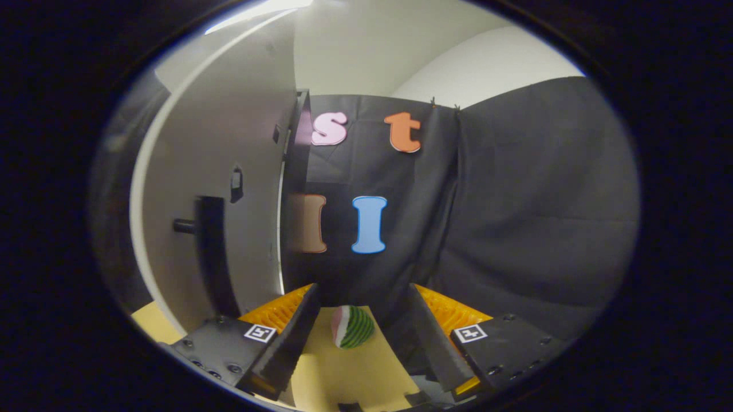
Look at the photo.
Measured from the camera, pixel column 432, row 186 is 90.9 centimeters away.
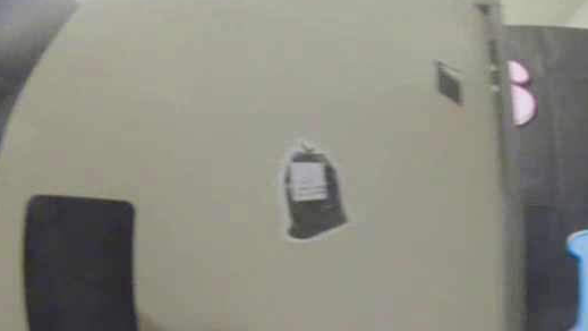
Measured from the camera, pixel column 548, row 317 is 60.8 centimeters away.
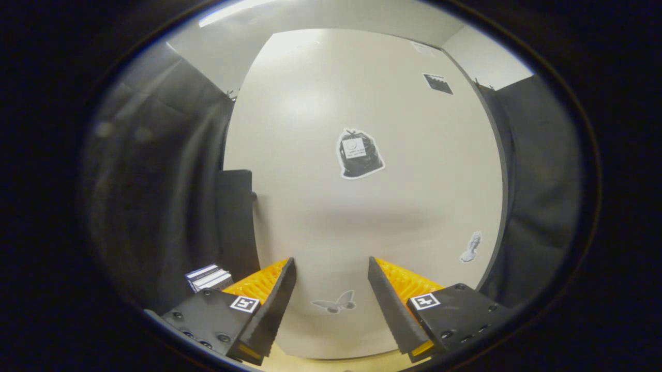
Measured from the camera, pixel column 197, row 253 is 51.5 centimeters away.
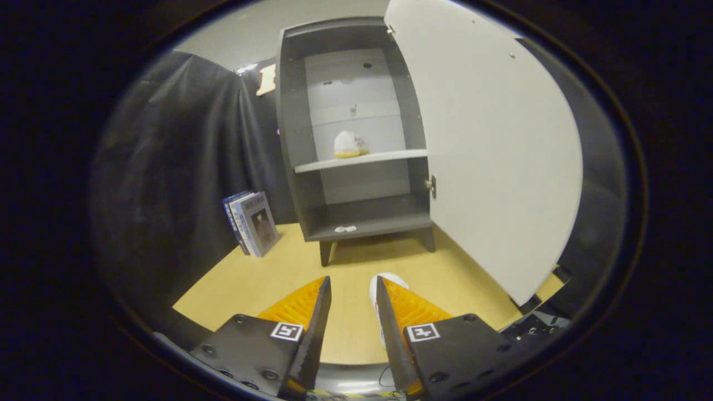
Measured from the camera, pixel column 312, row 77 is 55.3 centimeters away.
